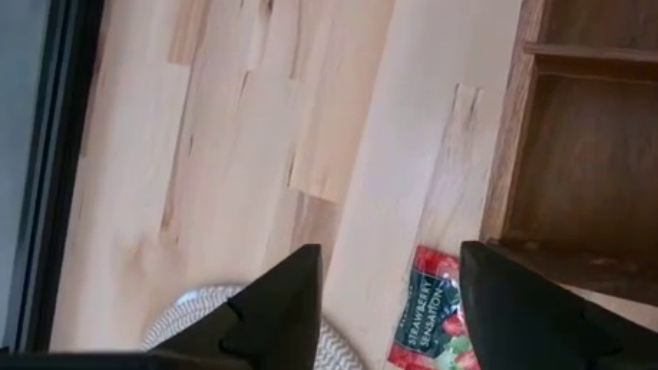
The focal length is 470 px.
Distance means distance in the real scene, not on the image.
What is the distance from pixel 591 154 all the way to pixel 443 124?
70mm

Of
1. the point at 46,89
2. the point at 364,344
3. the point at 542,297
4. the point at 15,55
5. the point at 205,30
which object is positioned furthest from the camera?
the point at 15,55

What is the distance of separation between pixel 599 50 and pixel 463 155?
0.084 m

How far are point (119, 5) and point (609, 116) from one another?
1.066 ft

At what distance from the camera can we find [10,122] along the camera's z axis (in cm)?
188.2

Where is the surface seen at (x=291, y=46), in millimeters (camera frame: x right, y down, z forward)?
(-22, -82, 276)

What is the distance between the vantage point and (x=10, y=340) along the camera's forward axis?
1.278ft

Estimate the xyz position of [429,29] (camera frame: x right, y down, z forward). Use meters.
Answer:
(0.052, -0.081, 0.238)

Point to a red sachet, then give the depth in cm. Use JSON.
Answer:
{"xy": [442, 339], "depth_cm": 23.4}

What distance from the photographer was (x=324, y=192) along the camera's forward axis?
0.268 m

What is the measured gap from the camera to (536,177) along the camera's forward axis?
0.695ft

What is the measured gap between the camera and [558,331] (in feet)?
0.208

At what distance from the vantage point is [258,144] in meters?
0.288

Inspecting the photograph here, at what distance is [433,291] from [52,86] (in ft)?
1.005

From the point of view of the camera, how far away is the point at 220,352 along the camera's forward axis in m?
0.061

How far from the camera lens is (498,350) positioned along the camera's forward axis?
0.272 feet

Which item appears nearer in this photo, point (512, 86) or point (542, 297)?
point (542, 297)

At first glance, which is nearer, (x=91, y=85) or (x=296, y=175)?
(x=296, y=175)
